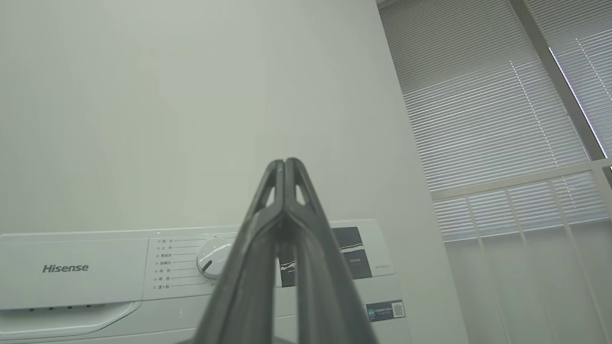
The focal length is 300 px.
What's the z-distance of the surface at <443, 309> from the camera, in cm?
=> 119.6 cm
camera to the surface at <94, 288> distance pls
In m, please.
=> 0.386 m
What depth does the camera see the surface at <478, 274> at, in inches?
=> 70.2 in
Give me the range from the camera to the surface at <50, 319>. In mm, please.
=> 357 mm
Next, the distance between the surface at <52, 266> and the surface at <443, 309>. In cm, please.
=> 126.4 cm
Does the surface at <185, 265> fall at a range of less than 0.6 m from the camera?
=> yes
